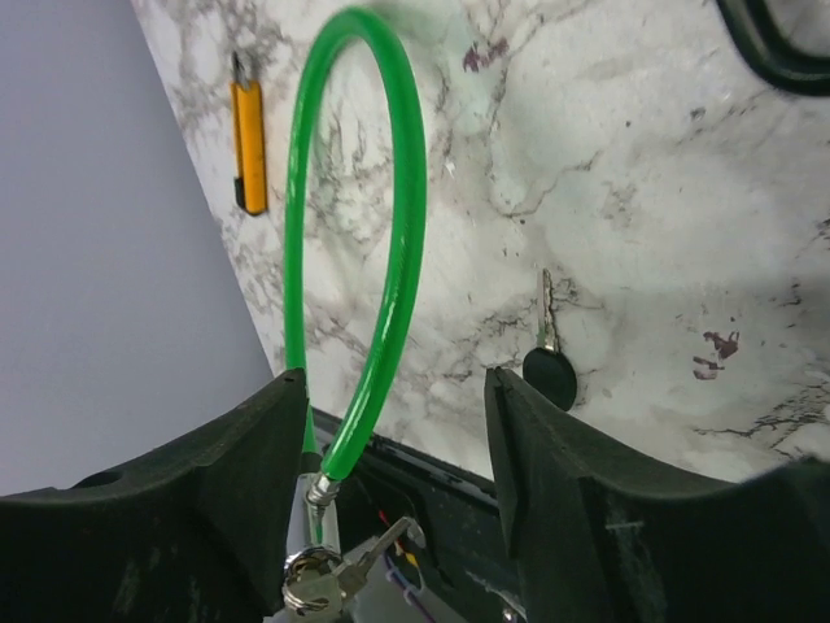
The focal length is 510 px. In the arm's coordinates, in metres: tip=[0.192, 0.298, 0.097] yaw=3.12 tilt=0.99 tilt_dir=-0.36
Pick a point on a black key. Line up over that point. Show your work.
Black key: pixel (550, 370)
Going straight down, the gripper lands at: (592, 292)
Offset right in the picture ≈ -0.009 m
Offset up in the picture ≈ -0.041 m
Picture right, in the arm's axes = (cos(yaw), sin(yaw)) = (cos(3.12), sin(3.12)) = (-1.000, 0.022)
Picture up, in the arm's axes = (-sin(yaw), cos(yaw)) = (-0.022, -1.000)
Move = offset right × picture right + offset up × picture up = -0.009 × (-1.000, 0.022) + (-0.041) × (-0.022, -1.000) = (0.010, 0.041) m
New position = tip + move = (0.192, 0.298) + (0.010, 0.041) = (0.202, 0.339) m
Length of the move = √(0.010² + 0.041²) = 0.042 m
Lined up to begin with (within 0.02 m)? 0.042 ≥ 0.02, so no
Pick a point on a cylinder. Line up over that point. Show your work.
Cylinder: pixel (313, 519)
Going straight down, the gripper lands at: (592, 292)
Offset right in the picture ≈ -0.023 m
Offset up in the picture ≈ -0.070 m
Picture right, in the arm's axes = (cos(yaw), sin(yaw)) = (cos(3.12), sin(3.12)) = (-1.000, 0.022)
Picture up, in the arm's axes = (-sin(yaw), cos(yaw)) = (-0.022, -1.000)
Move = offset right × picture right + offset up × picture up = -0.023 × (-1.000, 0.022) + (-0.070) × (-0.022, -1.000) = (0.025, 0.069) m
New position = tip + move = (0.192, 0.298) + (0.025, 0.069) = (0.217, 0.367) m
Length of the move = √(0.025² + 0.069²) = 0.073 m
Lined up to begin with (within 0.02 m)? 0.073 ≥ 0.02, so no
